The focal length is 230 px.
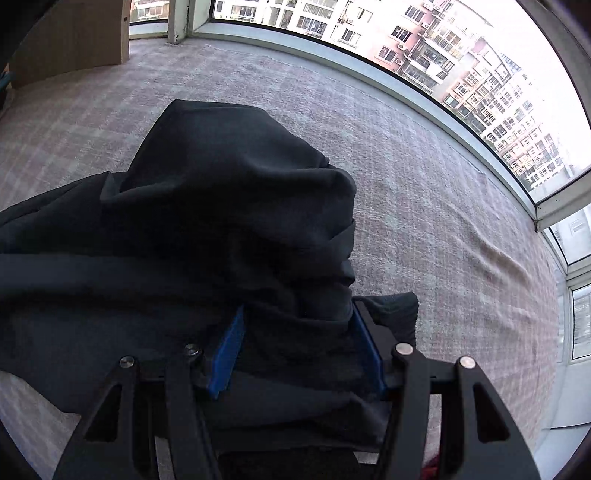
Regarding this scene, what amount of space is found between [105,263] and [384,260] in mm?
196

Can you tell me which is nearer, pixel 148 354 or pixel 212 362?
pixel 212 362

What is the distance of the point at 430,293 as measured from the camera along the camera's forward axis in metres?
0.167

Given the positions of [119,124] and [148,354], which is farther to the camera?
[119,124]

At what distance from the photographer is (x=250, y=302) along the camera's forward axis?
0.111 m

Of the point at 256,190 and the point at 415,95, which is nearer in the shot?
the point at 256,190

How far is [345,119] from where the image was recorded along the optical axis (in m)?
0.215

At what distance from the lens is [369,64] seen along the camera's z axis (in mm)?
259

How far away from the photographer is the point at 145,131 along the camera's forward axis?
5.90 inches

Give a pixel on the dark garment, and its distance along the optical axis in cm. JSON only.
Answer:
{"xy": [221, 221], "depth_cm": 10.3}

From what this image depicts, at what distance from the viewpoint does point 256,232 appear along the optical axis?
0.101 meters

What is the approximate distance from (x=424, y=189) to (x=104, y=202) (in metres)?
0.276

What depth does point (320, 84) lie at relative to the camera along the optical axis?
9.12 inches

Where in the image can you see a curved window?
[445,53]

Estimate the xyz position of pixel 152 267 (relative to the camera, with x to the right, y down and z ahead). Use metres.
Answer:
(-0.082, 0.015, 0.114)

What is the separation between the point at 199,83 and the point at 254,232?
201mm

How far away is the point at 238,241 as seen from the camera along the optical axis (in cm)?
10.6

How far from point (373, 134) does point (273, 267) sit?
0.630 feet

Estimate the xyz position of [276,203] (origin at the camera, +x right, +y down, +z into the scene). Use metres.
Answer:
(-0.008, -0.017, 0.102)
